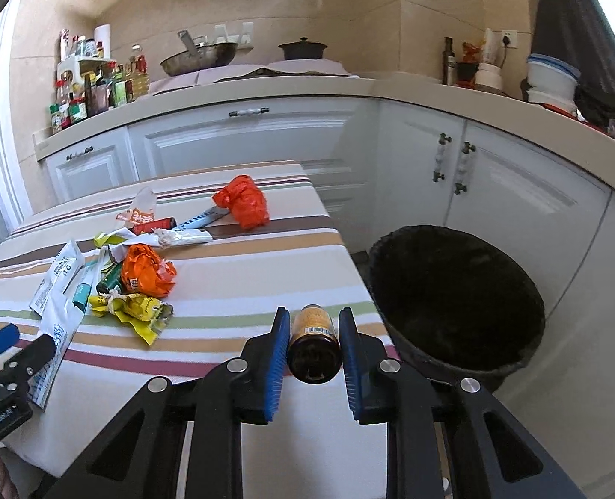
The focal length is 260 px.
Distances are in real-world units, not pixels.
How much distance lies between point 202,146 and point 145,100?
0.812 feet

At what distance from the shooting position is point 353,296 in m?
0.199

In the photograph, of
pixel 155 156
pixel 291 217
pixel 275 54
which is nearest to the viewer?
pixel 291 217

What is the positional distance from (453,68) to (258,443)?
3.775 feet

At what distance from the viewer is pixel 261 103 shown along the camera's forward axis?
0.688 meters

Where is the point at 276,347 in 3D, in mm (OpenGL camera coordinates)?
(-11, -34, -88)

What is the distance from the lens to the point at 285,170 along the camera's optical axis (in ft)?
1.480

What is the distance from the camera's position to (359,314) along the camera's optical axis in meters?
0.184

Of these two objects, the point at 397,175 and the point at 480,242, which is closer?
the point at 480,242

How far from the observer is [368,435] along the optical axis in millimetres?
113

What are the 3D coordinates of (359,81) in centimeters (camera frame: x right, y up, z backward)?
(15.7, 52.6, -69.0)

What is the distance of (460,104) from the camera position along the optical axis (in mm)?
406

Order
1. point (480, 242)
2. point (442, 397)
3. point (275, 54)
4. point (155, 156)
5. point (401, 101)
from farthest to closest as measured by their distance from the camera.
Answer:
point (275, 54) > point (155, 156) > point (401, 101) > point (480, 242) > point (442, 397)

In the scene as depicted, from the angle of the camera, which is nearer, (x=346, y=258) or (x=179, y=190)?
(x=346, y=258)

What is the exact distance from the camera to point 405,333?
1.494ft

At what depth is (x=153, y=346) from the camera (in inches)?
6.20

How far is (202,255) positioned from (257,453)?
0.190 m

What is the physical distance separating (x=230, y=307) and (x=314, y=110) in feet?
2.380

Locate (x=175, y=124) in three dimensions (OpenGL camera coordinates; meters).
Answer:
(-0.398, 0.376, -0.658)

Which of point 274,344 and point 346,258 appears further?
point 346,258

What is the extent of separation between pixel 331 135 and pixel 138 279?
2.503 feet

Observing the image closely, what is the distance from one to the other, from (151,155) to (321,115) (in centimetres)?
55.2

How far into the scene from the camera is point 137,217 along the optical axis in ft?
0.943
